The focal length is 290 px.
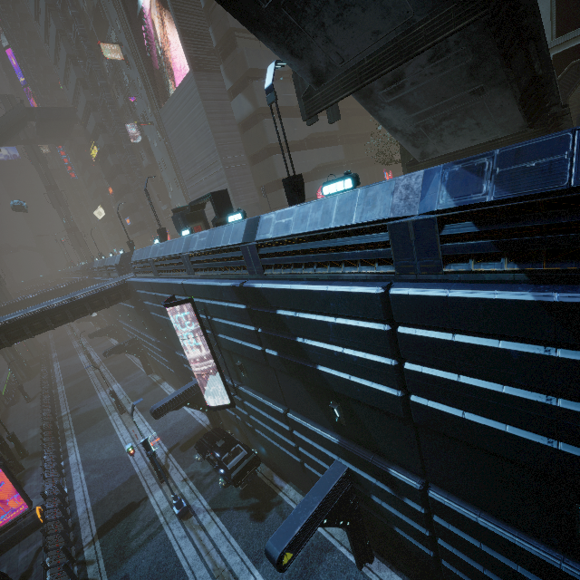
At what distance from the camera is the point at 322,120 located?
3033 centimetres

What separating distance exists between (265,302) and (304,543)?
7686 mm

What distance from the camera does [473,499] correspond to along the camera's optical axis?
7.14m

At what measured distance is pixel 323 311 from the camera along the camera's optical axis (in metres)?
8.09

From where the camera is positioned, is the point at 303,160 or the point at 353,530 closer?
the point at 353,530

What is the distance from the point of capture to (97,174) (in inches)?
2569

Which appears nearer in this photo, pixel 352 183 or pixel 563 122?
pixel 352 183

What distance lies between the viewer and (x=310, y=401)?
36.1 ft

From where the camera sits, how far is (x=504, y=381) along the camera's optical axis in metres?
5.32

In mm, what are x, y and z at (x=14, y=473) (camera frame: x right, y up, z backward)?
(-21009, -13971, -22078)

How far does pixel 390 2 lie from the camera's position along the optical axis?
21.5 ft

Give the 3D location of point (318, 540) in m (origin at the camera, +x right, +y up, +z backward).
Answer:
(1.27, -11.19, -12.95)

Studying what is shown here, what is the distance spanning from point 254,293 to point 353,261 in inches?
166

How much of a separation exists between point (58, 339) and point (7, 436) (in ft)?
164

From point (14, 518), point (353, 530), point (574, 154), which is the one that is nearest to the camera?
point (574, 154)

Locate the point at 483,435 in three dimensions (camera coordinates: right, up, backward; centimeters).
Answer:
(400, -301, -599)

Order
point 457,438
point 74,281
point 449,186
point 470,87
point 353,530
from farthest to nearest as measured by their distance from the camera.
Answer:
point 74,281 > point 353,530 > point 470,87 > point 457,438 > point 449,186

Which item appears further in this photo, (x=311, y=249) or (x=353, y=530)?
(x=353, y=530)

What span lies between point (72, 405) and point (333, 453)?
3424cm

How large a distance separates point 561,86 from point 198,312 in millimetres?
23506

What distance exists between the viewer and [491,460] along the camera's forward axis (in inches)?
250

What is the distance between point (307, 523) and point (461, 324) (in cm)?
812

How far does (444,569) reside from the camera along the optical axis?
873cm
